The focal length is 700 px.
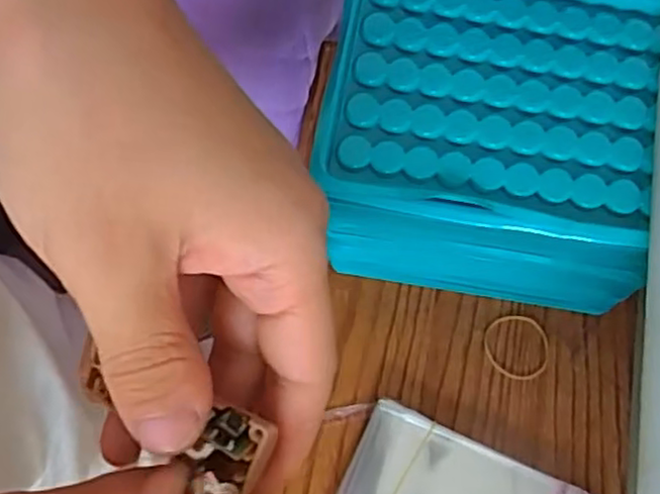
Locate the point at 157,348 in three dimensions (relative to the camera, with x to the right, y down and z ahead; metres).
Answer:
(-0.036, 0.021, 0.146)

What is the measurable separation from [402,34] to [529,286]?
0.123 meters

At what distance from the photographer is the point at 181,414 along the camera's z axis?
0.492ft

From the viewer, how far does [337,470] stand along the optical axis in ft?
1.043

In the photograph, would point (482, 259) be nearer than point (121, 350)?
No

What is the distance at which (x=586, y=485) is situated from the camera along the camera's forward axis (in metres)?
0.303

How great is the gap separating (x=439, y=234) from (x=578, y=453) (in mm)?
131

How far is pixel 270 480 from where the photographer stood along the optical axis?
0.168 meters

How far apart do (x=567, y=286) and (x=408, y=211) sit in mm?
90

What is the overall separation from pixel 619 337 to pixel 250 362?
219 mm

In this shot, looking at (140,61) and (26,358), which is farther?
(26,358)

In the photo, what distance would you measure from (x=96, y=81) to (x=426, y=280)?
0.217 metres

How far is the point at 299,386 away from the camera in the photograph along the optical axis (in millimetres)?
161

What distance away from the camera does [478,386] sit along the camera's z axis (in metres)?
0.323

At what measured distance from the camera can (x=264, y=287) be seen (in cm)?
15.1

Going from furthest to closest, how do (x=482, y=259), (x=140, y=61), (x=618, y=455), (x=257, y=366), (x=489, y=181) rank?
(x=618, y=455), (x=482, y=259), (x=489, y=181), (x=257, y=366), (x=140, y=61)

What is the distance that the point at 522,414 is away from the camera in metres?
0.317

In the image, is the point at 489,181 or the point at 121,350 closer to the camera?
the point at 121,350

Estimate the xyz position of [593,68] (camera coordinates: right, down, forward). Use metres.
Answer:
(0.092, -0.062, 0.237)

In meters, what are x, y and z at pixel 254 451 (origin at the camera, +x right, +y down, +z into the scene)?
(-0.017, 0.046, 0.158)

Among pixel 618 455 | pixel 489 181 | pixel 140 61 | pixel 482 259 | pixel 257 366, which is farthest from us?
pixel 618 455

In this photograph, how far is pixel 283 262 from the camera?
0.485 ft

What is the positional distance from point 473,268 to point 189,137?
7.07 inches
